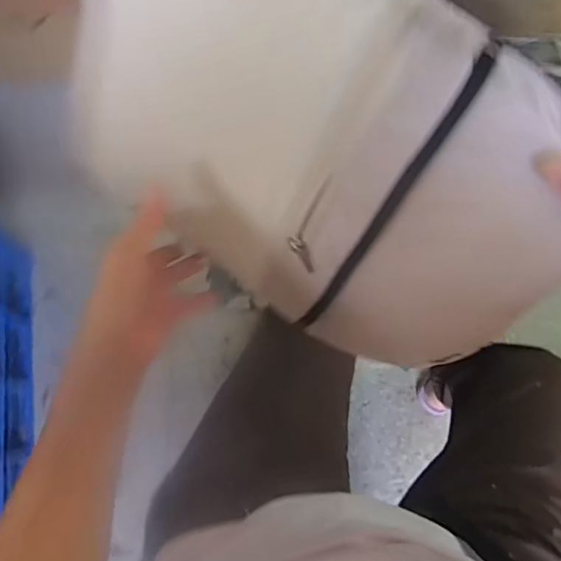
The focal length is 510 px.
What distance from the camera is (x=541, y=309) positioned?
3.471ft

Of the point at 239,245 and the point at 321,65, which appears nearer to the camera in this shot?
the point at 321,65

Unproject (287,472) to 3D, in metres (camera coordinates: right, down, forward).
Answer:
(0.007, 0.193, 0.563)

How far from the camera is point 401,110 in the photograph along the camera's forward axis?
0.24 metres

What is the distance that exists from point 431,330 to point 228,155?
193 mm

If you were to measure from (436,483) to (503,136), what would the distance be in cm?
44.6

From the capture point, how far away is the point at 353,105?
255 millimetres

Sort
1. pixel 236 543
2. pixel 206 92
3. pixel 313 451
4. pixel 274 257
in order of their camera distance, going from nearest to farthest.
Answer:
1. pixel 206 92
2. pixel 274 257
3. pixel 236 543
4. pixel 313 451

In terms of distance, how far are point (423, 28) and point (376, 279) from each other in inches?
7.19

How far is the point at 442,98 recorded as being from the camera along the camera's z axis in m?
0.23

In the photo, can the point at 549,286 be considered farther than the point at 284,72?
Yes

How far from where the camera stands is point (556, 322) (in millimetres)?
1046

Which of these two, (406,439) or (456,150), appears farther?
(406,439)

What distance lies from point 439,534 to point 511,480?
0.13 m

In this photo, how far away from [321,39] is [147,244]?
16.1cm

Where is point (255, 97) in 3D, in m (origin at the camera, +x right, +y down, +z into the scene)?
(-0.015, -0.110, 0.293)

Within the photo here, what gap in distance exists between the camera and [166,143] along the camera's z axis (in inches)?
13.86

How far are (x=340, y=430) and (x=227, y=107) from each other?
1.343 ft

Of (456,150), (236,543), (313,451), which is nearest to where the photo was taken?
(456,150)

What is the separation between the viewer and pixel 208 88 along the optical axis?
1.024 feet

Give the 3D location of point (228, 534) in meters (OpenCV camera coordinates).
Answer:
(-0.043, 0.203, 0.454)

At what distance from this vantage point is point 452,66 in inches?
8.86

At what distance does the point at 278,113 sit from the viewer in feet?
0.95
